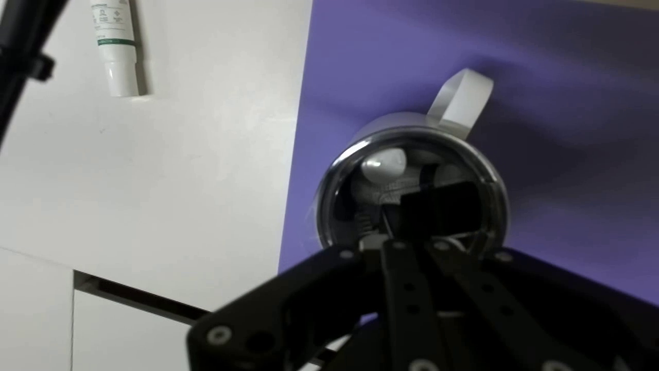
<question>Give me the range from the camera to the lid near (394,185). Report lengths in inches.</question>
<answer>Estimated at 7.0 in.</answer>
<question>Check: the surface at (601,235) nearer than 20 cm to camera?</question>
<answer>No</answer>
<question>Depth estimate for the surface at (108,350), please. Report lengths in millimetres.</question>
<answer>The surface at (108,350) sits about 355 mm away.</answer>
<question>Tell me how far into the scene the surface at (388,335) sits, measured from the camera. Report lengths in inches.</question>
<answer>Depth: 3.2 in.</answer>
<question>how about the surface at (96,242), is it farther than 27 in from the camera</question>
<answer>No</answer>
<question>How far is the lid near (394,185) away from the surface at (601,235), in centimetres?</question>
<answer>I get 17.5 cm.</answer>
